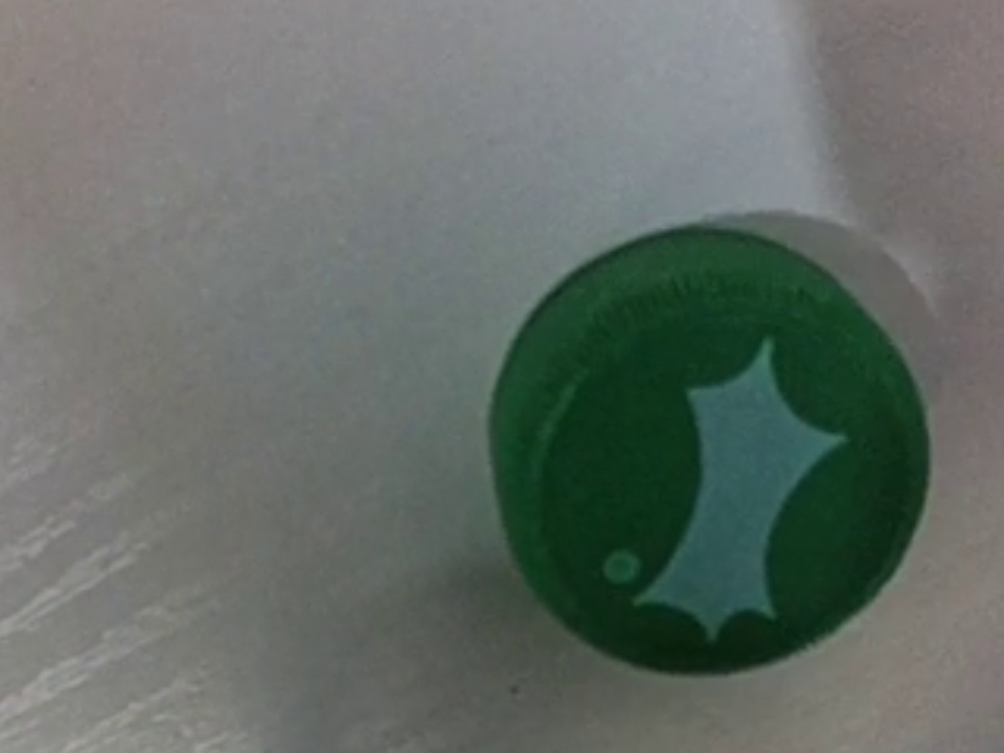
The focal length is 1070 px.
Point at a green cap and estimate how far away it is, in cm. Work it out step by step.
Location: (707, 431)
Edges: (548, 298), (858, 609)
Span in pixels = sqrt((858 - 548)**2 + (609 - 298)**2) = 439 px
Real span ~ 3.0 cm
Depth = focal length * real span / span in pixels = 1070 * 3.0 / 439 = 7.3 cm
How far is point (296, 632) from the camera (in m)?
0.085
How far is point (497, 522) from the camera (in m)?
0.082
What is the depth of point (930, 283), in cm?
7.5
